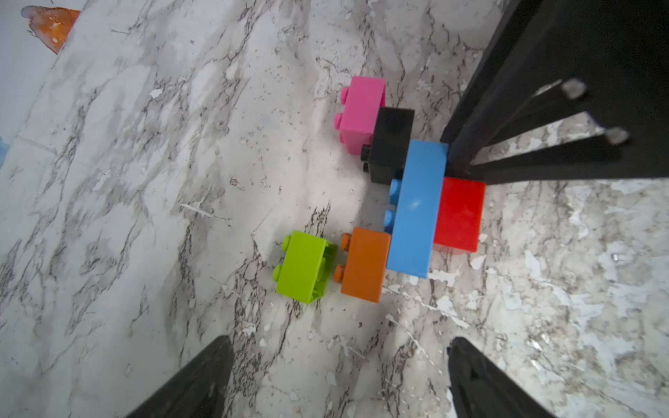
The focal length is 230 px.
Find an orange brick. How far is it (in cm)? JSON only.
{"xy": [361, 276], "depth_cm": 11.5}
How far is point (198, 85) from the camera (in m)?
0.20
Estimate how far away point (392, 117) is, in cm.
12.6
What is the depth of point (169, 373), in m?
0.16
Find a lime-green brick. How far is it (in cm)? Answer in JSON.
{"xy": [303, 273], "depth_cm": 12.2}
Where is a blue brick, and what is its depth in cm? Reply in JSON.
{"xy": [414, 216], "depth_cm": 11.4}
